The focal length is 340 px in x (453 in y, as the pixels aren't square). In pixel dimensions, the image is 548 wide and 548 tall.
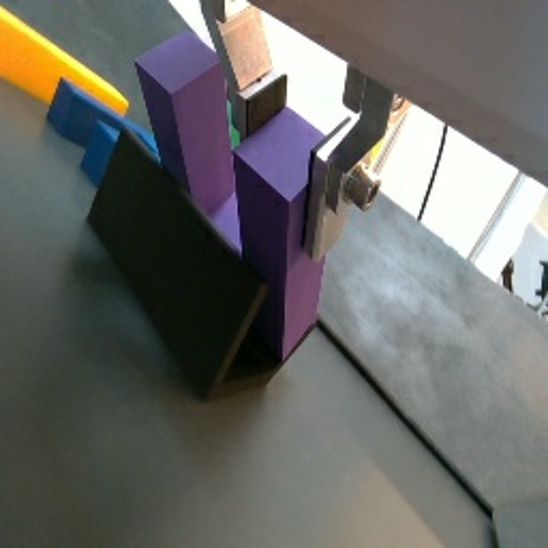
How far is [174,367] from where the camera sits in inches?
6.08

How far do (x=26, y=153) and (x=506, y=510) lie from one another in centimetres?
40.2

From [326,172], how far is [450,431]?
0.947ft

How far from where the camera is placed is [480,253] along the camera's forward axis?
0.475 m

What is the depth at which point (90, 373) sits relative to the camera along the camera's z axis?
4.72 inches

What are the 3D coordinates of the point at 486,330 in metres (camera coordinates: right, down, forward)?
(0.244, 0.045, 0.370)

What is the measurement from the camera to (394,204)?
46.5 centimetres

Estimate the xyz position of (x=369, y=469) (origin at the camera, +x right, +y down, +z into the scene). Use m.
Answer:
(0.062, 0.089, 0.204)

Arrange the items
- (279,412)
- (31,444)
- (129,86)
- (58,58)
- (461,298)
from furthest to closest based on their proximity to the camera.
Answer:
(129,86) → (461,298) → (58,58) → (279,412) → (31,444)

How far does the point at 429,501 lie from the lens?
0.228 metres

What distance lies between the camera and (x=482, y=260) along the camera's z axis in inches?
18.73

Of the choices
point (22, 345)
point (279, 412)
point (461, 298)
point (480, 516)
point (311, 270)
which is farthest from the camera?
point (461, 298)

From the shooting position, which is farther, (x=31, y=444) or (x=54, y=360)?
(x=54, y=360)

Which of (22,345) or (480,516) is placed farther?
(480,516)

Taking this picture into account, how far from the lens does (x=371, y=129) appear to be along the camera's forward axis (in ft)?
0.341

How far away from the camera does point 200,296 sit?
155 millimetres

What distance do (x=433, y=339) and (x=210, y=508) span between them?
0.319 m

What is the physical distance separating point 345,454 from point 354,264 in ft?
0.777

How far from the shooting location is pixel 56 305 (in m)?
0.133

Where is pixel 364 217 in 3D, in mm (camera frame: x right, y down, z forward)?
(131, -60, 451)

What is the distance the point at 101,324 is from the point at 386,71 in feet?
0.427

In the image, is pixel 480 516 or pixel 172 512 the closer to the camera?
pixel 172 512

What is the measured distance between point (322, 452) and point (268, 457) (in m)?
0.046
